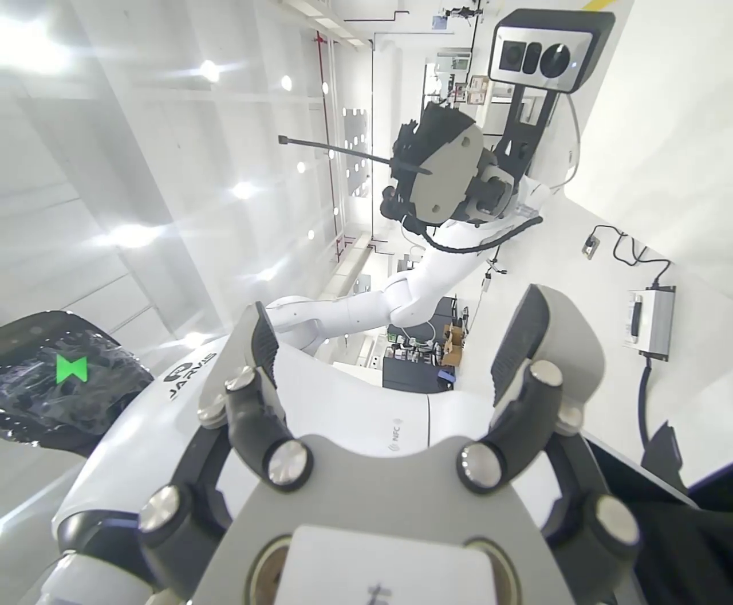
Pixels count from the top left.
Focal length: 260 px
The real-world distance between point column 419, row 346 and point column 125, row 517 is approximately 15.4 feet.
Measured from the camera, point column 363, row 349 is 20.5 feet away.
The estimated depth of point column 258, row 358 from the camera is 0.3 feet.
Point column 419, row 346 appears at a camera distance of 15.6 feet.
The range from the camera to point column 369, row 87 is 20.3 feet.
In camera coordinates, point column 288, row 161 has a depth of 18.7 feet.
